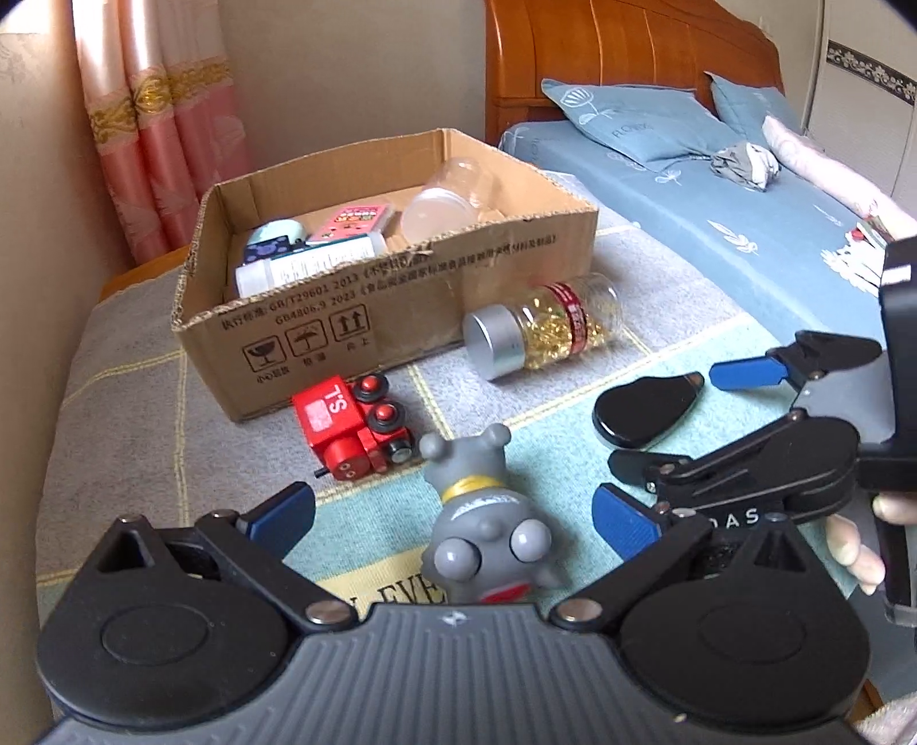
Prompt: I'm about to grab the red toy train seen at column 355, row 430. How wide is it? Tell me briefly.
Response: About 2.0 inches across.

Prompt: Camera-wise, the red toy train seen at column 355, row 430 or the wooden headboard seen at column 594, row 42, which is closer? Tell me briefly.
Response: Should be the red toy train.

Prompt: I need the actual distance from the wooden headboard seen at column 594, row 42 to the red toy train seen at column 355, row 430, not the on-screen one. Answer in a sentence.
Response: I'd say 55.5 inches.

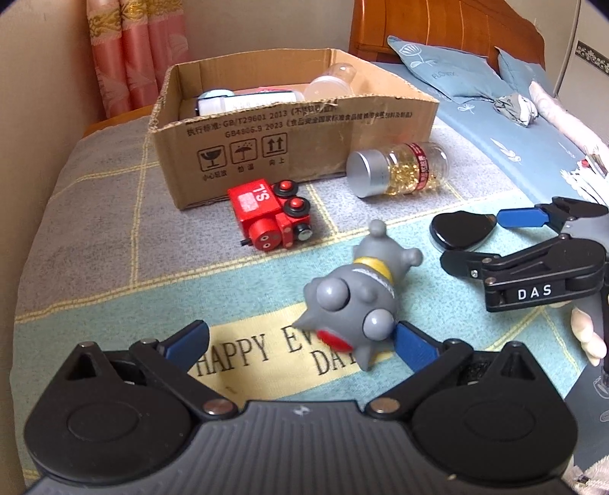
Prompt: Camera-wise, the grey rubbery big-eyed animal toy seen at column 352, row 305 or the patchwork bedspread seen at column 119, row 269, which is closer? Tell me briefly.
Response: Should be the grey rubbery big-eyed animal toy.

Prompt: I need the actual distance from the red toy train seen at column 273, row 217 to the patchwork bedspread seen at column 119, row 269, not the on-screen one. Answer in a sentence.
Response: I'd say 4.9 inches.

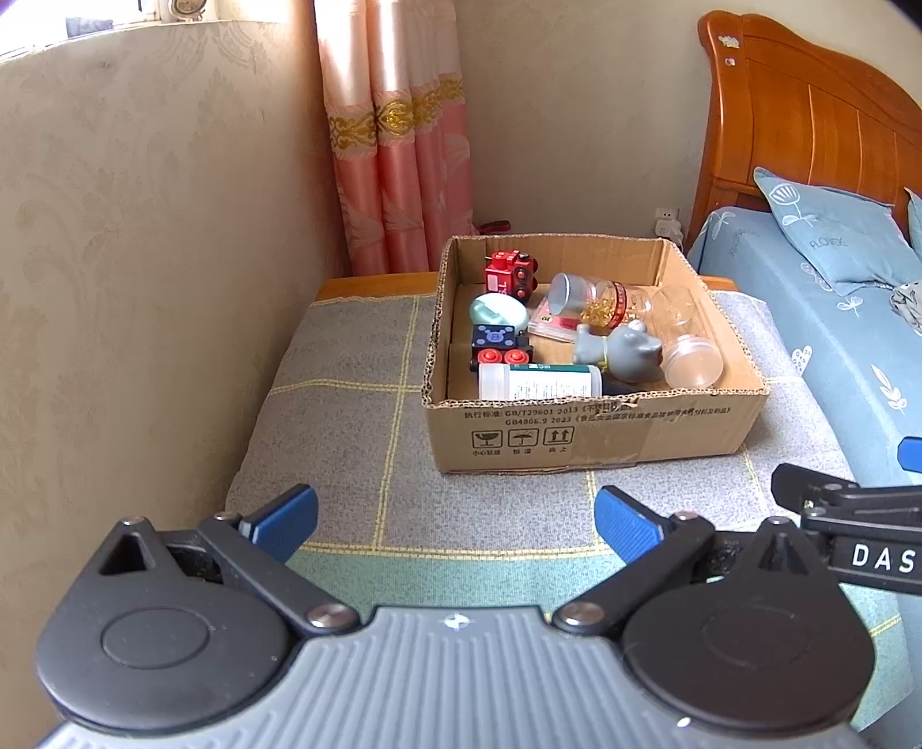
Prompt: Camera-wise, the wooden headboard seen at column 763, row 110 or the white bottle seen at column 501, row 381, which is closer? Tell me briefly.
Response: Should be the white bottle.

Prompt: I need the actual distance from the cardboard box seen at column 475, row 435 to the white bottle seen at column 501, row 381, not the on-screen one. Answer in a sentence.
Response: I'd say 1.6 inches.

